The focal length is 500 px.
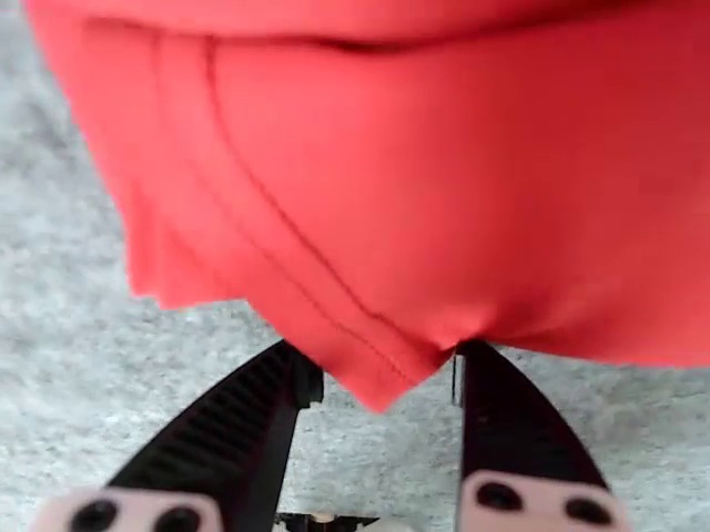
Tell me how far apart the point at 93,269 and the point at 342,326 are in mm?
52

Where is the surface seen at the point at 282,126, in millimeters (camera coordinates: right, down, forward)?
(-9, -21, 80)

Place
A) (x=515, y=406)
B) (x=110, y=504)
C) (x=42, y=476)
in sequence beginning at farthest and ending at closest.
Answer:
(x=42, y=476) > (x=515, y=406) > (x=110, y=504)

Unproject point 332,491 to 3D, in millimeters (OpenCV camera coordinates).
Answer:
(-3, 79, 173)

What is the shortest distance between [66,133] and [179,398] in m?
0.07

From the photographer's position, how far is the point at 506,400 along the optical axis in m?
0.10

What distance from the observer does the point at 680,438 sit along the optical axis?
0.505ft

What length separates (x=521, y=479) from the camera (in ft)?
0.25

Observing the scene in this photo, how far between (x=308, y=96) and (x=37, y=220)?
2.21 inches

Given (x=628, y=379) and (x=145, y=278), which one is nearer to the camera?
(x=145, y=278)

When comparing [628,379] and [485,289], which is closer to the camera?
[485,289]

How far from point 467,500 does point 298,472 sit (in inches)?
3.96

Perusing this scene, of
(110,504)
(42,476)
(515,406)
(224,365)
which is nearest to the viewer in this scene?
(110,504)

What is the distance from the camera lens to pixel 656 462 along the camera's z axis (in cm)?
16.4

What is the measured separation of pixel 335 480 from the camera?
6.56 inches

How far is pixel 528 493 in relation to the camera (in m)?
0.07

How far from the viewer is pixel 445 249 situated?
95 millimetres

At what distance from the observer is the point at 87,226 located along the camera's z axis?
94 mm

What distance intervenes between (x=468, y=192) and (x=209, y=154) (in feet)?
0.15

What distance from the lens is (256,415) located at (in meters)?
0.10

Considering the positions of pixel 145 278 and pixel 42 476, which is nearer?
pixel 145 278

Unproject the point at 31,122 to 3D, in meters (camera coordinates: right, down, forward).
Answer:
(-0.049, -0.022, 0.080)

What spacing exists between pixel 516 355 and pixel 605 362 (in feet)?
0.07
